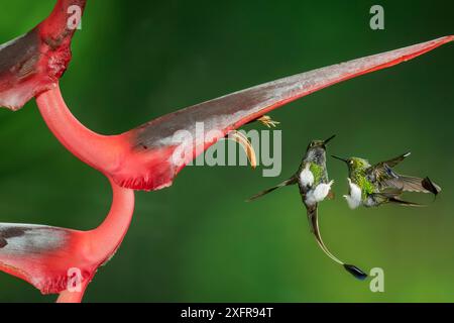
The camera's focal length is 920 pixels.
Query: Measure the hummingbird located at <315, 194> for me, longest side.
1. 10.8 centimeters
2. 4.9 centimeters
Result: 1.
